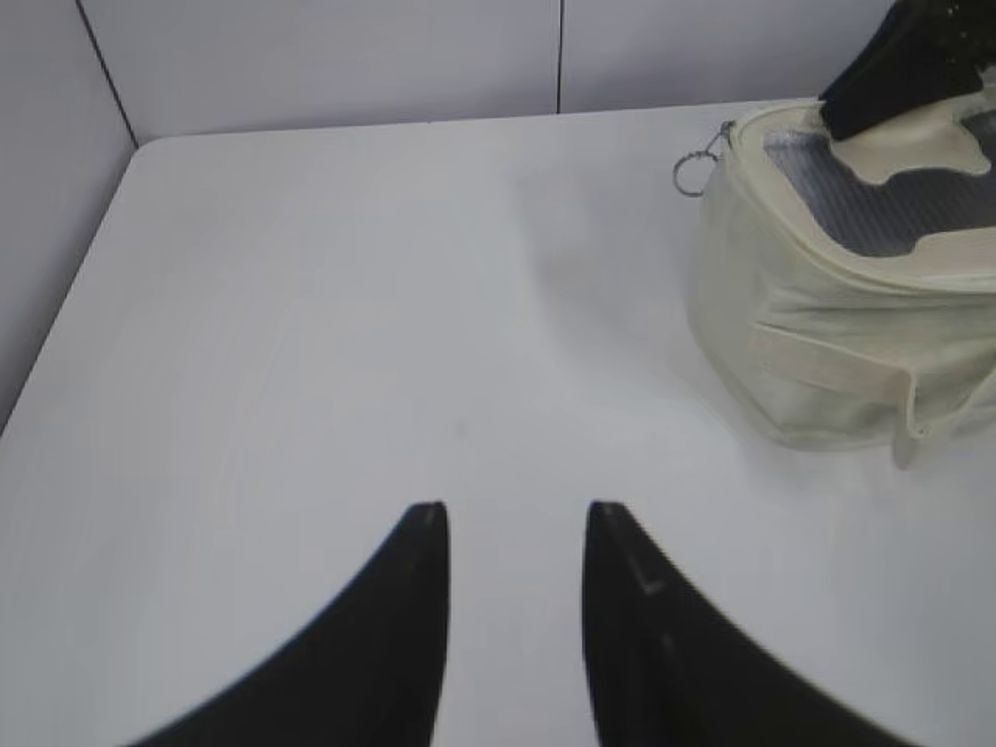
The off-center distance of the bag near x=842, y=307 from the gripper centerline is 6 inches to the right.
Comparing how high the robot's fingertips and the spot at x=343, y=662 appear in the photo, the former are higher.
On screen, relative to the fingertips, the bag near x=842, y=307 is higher.
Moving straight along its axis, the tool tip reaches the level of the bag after 10 inches.
